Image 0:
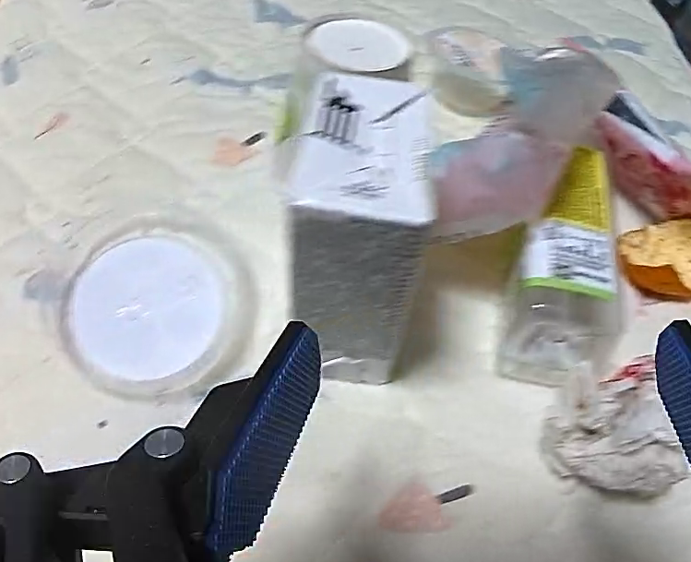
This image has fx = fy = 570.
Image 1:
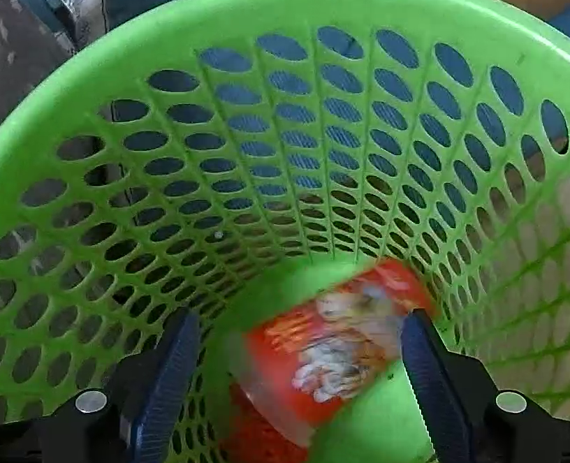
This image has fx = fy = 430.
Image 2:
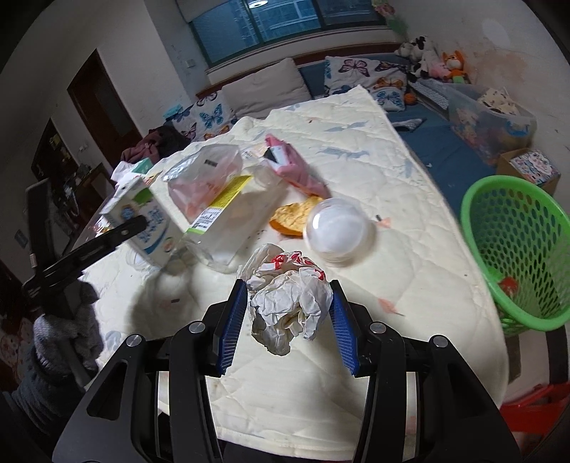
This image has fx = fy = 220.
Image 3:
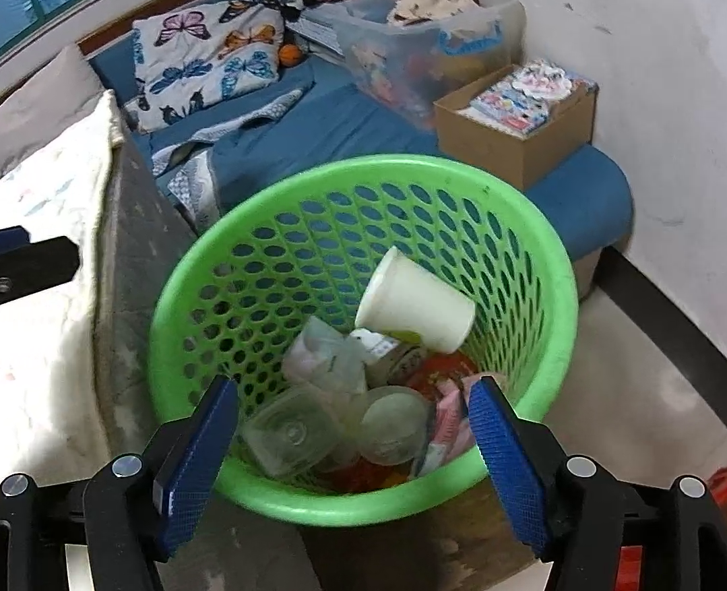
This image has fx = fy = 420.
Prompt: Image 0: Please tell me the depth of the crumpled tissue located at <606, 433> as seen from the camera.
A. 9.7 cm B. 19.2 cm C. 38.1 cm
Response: B. 19.2 cm

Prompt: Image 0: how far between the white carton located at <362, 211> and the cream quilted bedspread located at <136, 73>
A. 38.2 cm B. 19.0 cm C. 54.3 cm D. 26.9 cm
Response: D. 26.9 cm

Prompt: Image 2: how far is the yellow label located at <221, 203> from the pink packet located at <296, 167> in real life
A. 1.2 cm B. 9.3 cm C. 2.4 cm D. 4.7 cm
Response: B. 9.3 cm

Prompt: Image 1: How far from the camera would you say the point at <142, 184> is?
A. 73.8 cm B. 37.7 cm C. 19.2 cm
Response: C. 19.2 cm

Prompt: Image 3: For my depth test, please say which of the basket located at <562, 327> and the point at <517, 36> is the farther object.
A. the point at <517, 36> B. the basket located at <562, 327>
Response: A. the point at <517, 36>

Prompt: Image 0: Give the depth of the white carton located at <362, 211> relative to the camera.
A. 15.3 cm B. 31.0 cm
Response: A. 15.3 cm

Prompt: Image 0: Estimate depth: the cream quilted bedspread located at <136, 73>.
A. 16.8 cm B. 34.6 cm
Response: B. 34.6 cm

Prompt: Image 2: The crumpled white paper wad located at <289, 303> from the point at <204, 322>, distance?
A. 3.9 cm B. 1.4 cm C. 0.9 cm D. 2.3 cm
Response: A. 3.9 cm

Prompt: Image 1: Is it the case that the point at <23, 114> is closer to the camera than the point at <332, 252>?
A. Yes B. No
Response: A. Yes

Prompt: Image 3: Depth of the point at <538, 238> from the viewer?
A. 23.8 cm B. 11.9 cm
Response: A. 23.8 cm

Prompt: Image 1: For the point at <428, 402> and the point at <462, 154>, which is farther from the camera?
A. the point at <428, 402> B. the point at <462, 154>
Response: B. the point at <462, 154>

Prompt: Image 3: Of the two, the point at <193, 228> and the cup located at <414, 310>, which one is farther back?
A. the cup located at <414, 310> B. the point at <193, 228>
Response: B. the point at <193, 228>

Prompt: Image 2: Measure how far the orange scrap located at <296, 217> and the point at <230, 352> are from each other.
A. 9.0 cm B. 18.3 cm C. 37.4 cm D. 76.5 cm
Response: B. 18.3 cm

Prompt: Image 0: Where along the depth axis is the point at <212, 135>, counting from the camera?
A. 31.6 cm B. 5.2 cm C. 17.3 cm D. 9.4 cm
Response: A. 31.6 cm

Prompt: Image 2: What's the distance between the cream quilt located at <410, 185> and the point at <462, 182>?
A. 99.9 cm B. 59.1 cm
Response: B. 59.1 cm

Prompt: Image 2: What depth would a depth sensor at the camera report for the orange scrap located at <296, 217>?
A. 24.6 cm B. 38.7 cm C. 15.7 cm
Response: A. 24.6 cm

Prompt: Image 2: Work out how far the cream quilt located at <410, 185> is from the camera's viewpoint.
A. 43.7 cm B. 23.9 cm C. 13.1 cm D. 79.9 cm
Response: B. 23.9 cm

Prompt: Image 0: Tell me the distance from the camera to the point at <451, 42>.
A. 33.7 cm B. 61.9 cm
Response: A. 33.7 cm

